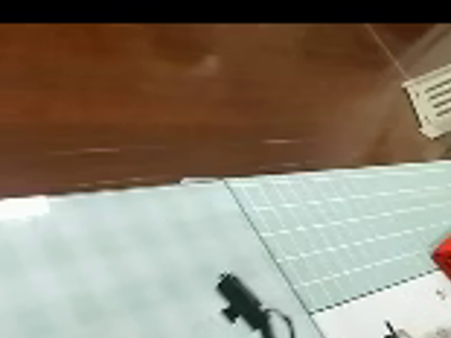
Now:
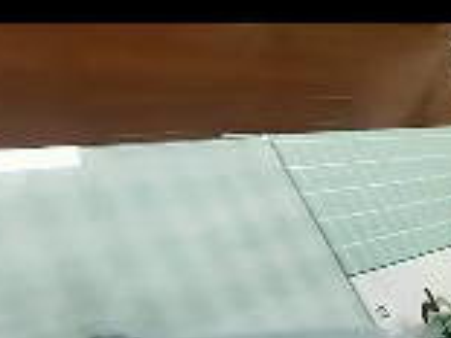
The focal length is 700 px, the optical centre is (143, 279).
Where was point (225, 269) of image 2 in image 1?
[187, 311]
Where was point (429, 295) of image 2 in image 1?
[389, 328]
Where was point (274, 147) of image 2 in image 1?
[231, 190]
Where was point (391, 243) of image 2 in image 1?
[350, 279]
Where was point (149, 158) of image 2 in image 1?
[108, 206]
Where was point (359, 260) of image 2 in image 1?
[319, 297]
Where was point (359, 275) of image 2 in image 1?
[320, 312]
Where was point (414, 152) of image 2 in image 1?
[369, 191]
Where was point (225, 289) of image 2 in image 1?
[188, 332]
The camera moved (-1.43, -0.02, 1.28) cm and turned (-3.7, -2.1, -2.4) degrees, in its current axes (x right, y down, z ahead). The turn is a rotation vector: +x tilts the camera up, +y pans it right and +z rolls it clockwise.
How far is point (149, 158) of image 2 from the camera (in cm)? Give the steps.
Match in image 1: (108, 206)
Lens distortion: small
Corrected for the turn = (108, 206) rotated by (3.7, 2.1, 2.4) degrees = (138, 159)
Parallax in x = 138 - 149 = -11 px
Pixels from centre = 138 - 143 = -5 px
Depth = (focal length × move right - pixels from centre × move ahead) / parallax = (700 × (-1.43) - (-5) × 1.28) / (-11) = (-1001 - (-6.4)) / (-11) = -994.6 / (-11) = 90.4 cm
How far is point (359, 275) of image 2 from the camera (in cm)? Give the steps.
Match in image 1: (320, 312)
Lens distortion: small
Corrected for the turn = (320, 312) rotated by (3.7, 2.1, 2.4) degrees = (347, 275)
Parallax in x = 347 - 359 = -12 px
Pixels from centre = 347 - 143 = 204 px
Depth = (focal length × move right - pixels from centre × move ahead) / parallax = (700 × (-1.43) - 204 × 1.28) / (-12) = (-1001 - 261.12) / (-12) = -1262.12 / (-12) = 105.2 cm
